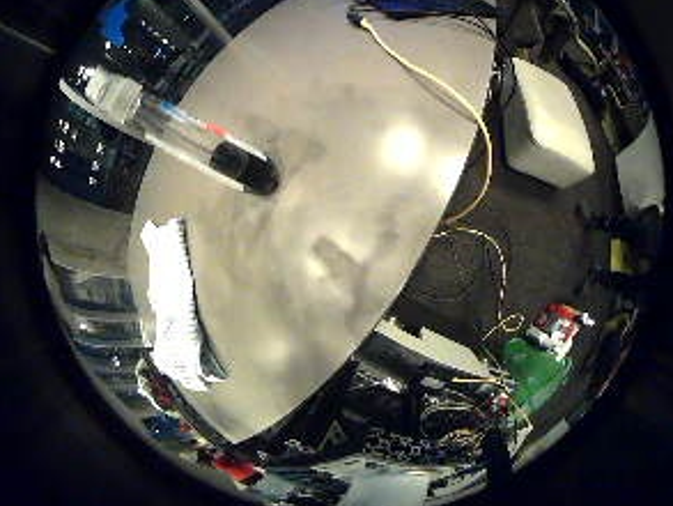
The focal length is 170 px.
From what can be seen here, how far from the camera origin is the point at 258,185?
6.78 inches

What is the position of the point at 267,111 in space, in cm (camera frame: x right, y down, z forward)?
(-11.9, -21.9, 20.9)

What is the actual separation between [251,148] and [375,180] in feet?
0.457

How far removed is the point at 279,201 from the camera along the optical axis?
7.90 inches

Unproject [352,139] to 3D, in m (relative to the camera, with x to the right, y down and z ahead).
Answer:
(0.017, -0.127, 0.167)

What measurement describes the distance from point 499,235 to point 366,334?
0.919 m

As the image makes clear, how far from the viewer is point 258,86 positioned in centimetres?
22.0

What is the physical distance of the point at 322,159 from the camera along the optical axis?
0.180m

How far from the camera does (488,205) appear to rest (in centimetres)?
65.9

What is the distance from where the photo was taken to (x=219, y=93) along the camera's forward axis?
27.0 cm

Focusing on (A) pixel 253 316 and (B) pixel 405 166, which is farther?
(A) pixel 253 316

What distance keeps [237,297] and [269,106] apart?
299 millimetres

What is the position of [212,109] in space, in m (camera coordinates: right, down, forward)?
(-0.325, -0.324, 0.273)

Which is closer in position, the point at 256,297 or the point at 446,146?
the point at 446,146

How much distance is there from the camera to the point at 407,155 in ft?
0.489

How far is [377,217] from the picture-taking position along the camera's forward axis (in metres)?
0.164

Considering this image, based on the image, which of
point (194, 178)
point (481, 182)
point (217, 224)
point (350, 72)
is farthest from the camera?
point (481, 182)

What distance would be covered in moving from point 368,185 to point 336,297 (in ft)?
0.394

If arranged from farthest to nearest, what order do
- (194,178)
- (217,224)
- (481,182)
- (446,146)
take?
(481,182) → (194,178) → (217,224) → (446,146)

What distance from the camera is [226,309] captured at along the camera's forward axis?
0.241m

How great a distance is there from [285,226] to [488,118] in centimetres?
123.7

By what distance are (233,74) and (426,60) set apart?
0.489 meters

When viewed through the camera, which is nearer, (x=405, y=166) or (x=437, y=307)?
(x=405, y=166)
